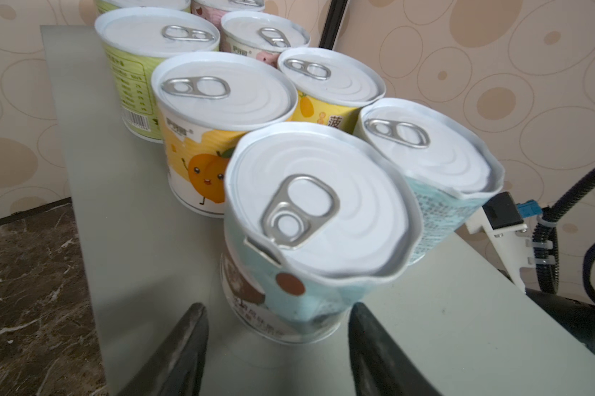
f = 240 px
the silvery lid @ [149, 32] observed depth ... 0.155 meters
horizontal and vertical fingertip correction for the yellow can @ [338, 84] ... Right by 0.043 meters / up by 0.070 meters
sideways offset of the silvery lid @ [149, 32] from fingertips ... Left by 0.080 meters
remaining fingertip advance to the yellow can @ [338, 84] ... 0.106 meters
the silvery lid @ [149, 32] height off gripper centerline, wrist view ... Up by 0.098 meters
